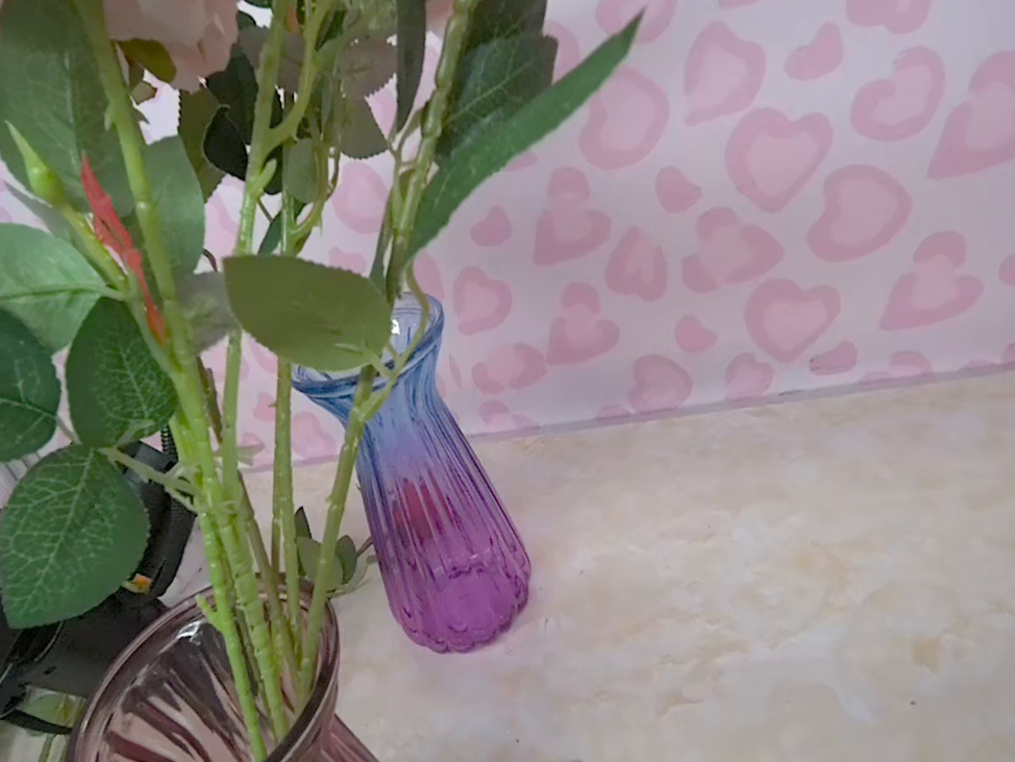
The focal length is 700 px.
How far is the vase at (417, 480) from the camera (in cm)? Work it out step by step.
Real size ≈ 7.6 cm
Endpoints: (364, 500), (477, 460)
Apparent size = √((477 − 364)² + (500 − 460)²) = 120 px
Distance = focal length × real size / apparent size = 700 × 7.6 / 120 = 44.3 cm
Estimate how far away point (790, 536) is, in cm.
48.2
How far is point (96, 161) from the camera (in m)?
0.152
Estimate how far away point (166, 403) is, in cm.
17.6
